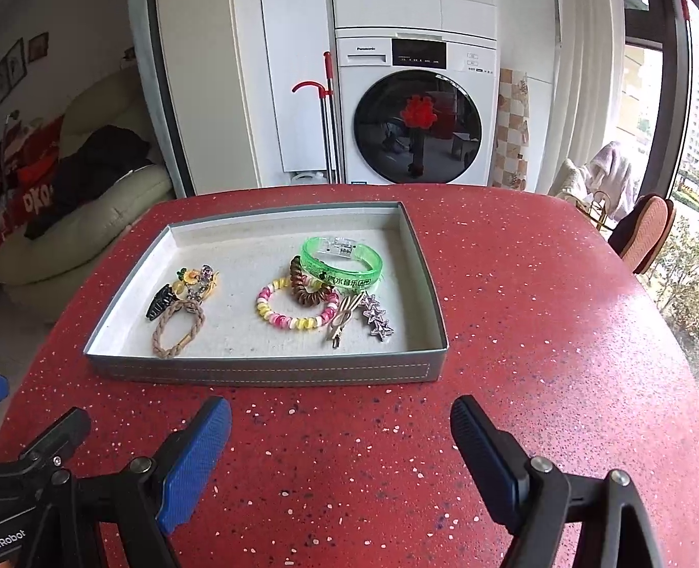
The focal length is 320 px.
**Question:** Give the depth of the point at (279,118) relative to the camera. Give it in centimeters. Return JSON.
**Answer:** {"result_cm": 113.4}

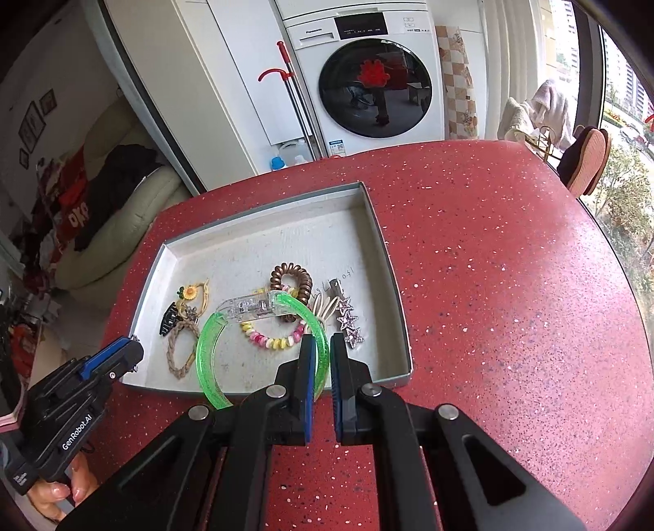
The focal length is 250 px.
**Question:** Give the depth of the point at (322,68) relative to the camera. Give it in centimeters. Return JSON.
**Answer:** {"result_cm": 76.4}

